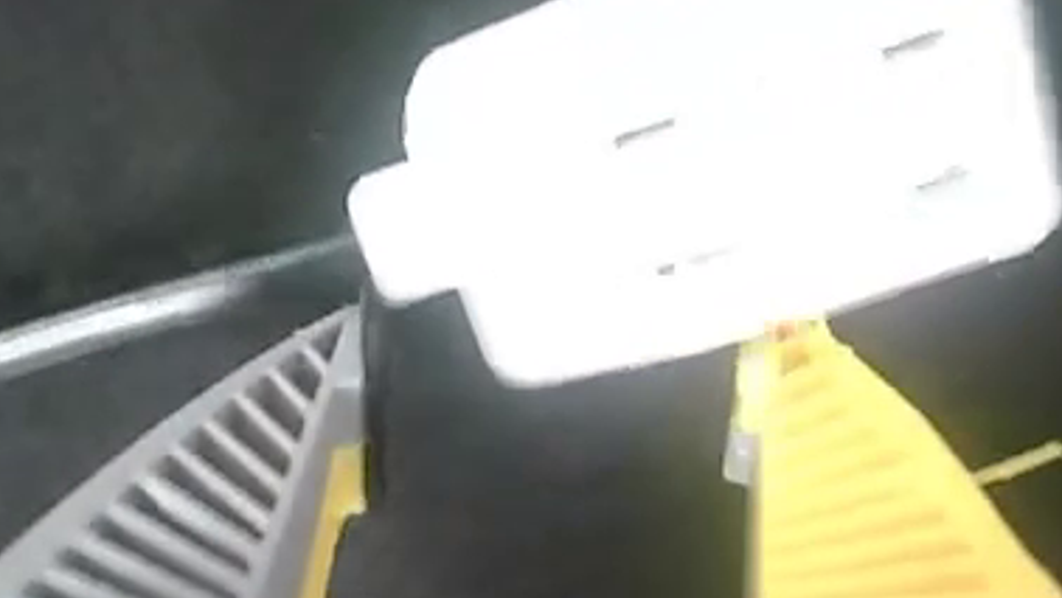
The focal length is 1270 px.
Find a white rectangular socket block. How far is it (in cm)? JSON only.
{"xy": [737, 144], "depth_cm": 10.2}
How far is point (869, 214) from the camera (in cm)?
10.4
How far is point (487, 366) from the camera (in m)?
0.130
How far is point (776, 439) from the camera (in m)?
0.106
